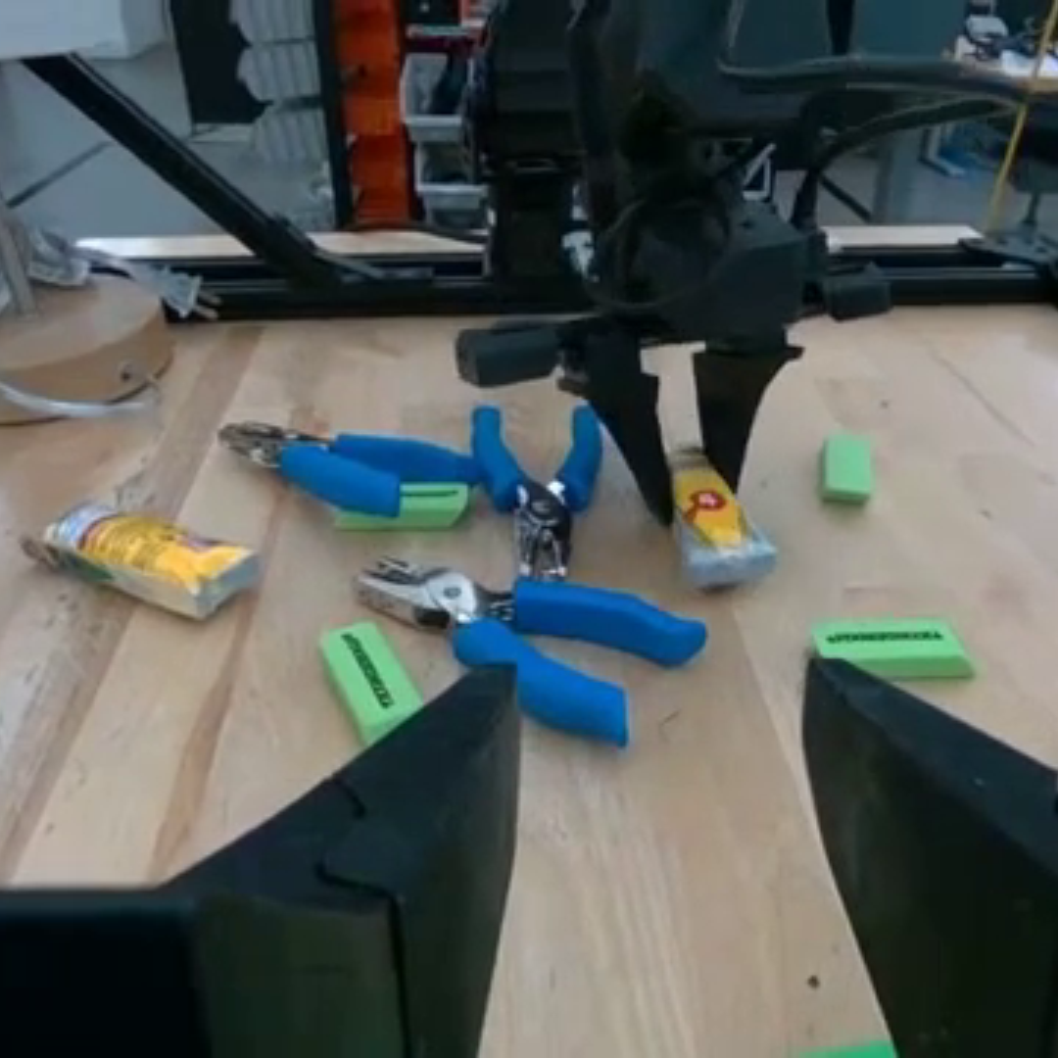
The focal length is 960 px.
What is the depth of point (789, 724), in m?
0.325
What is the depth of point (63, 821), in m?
0.288
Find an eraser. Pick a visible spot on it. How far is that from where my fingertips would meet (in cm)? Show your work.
Where the fingertips would meet: at (660, 700), depth ≈ 10.9 cm
Eraser: at (894, 648), depth ≈ 34.1 cm
Forward = object depth − fingertip depth = 34.1 − 10.9 = 23.2 cm
Right of the fingertips ≈ 10.6 cm
Down from the fingertips ≈ 2.1 cm
Total distance = √(forward² + right² + down²) = √(23.2² + 10.6² + 2.1²) = 25.6 cm
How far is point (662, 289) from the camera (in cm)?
34.7
